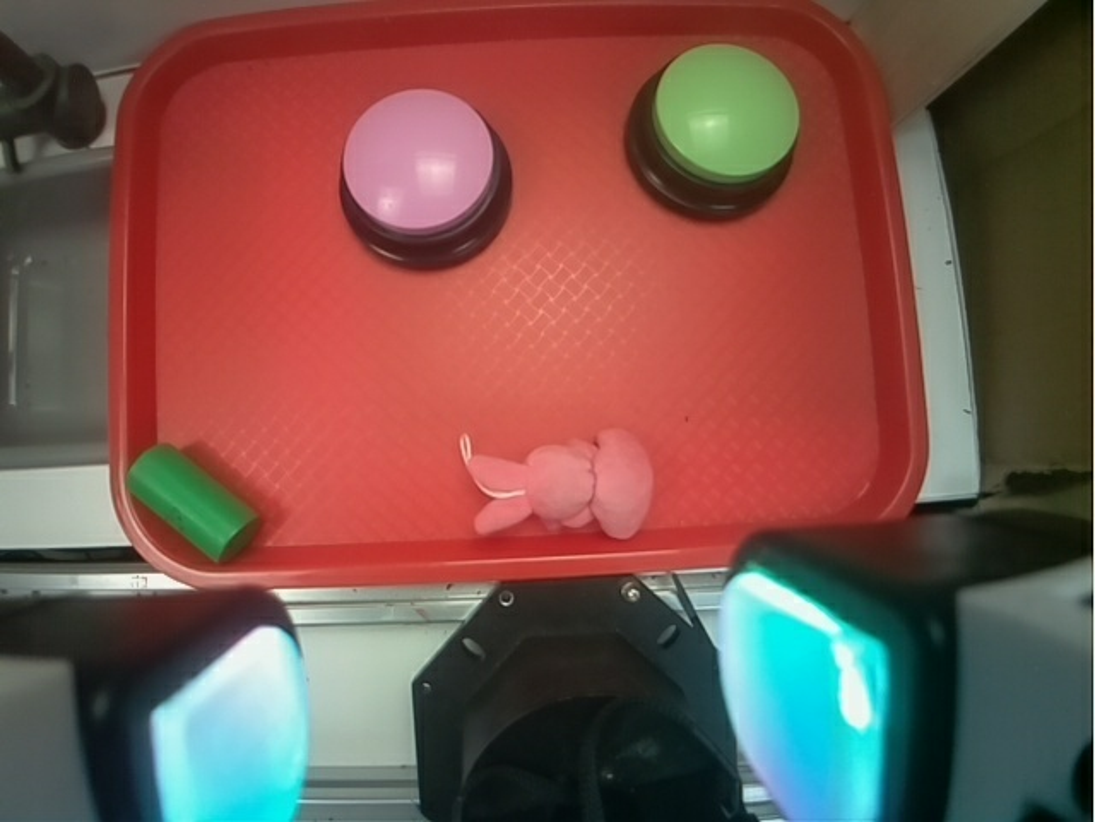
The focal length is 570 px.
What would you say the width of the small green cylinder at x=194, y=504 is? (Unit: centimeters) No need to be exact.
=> 3 centimeters
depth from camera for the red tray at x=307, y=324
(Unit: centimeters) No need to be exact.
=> 29 centimeters
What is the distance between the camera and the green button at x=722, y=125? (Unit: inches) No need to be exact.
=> 10 inches
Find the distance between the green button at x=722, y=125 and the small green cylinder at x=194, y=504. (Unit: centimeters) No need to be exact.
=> 30 centimeters
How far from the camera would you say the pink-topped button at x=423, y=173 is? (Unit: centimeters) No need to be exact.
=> 25 centimeters
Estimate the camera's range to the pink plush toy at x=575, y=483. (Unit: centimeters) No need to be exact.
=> 25 centimeters
